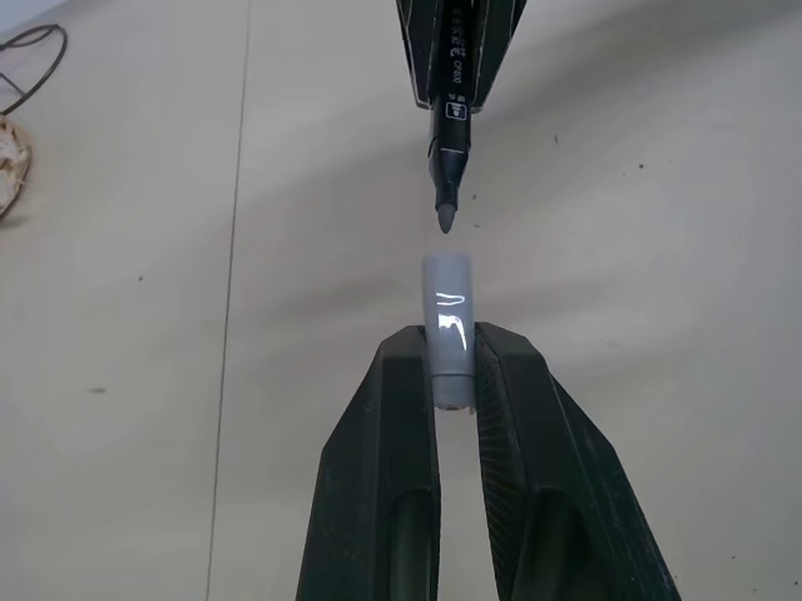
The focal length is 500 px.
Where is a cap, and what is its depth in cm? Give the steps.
Location: (447, 328)
Endpoints: (445, 252), (453, 408)
Span in pixels = √((453 - 445)² + (408 - 252)²) = 156 px
Actual span ≈ 3.1 cm
Depth = focal length × actual span / span in pixels = 500 × 3.1 / 156 = 9.9 cm
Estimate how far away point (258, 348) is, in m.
0.244
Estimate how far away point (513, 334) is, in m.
0.090
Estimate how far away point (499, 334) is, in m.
0.090
